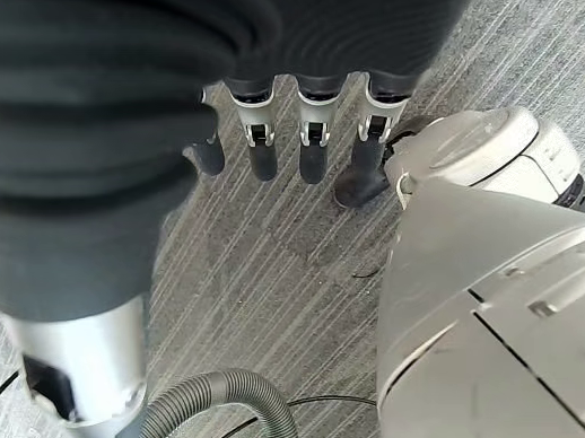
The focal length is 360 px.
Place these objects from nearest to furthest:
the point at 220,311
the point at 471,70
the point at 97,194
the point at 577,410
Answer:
the point at 97,194 → the point at 577,410 → the point at 471,70 → the point at 220,311

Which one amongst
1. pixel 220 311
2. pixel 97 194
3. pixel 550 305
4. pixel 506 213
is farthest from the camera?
pixel 220 311

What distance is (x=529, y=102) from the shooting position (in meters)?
0.52

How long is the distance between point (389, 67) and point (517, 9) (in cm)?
54.8

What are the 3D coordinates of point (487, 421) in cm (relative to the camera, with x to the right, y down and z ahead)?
(6.0, 6.3, 11.0)

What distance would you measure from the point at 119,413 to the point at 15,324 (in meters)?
0.03

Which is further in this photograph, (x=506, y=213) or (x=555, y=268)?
(x=506, y=213)

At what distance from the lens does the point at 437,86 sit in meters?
0.54

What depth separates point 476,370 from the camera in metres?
0.12

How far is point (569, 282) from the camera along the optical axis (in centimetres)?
13.6

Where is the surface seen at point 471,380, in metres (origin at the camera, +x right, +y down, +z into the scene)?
(0.062, 0.056, 0.123)

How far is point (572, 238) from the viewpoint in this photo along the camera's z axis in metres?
0.15

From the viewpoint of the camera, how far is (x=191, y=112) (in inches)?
2.51

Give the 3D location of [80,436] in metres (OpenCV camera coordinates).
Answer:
(-0.048, 0.050, 0.079)

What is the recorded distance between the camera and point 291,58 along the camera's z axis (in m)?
0.08

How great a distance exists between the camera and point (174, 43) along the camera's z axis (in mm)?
54

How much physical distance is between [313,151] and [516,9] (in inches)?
17.50

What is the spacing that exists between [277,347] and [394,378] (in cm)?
59.1

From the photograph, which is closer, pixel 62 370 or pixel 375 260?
pixel 62 370

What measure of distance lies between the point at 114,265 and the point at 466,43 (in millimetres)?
591

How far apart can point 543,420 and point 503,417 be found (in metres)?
0.01

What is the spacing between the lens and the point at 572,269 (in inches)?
5.52
